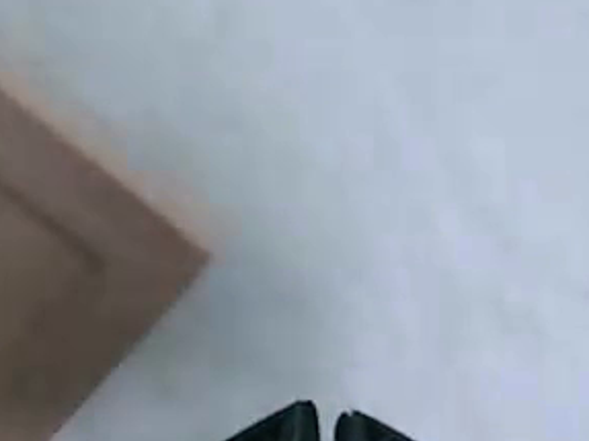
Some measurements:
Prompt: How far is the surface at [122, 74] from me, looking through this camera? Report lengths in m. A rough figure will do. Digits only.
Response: 0.12

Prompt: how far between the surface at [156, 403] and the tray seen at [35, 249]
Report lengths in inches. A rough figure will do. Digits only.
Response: 1

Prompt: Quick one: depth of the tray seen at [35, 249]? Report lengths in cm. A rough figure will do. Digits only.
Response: 13

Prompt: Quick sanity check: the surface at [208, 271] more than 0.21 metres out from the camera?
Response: no

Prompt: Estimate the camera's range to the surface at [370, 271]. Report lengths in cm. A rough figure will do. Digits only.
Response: 12

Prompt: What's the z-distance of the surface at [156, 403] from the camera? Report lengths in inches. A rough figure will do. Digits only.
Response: 5

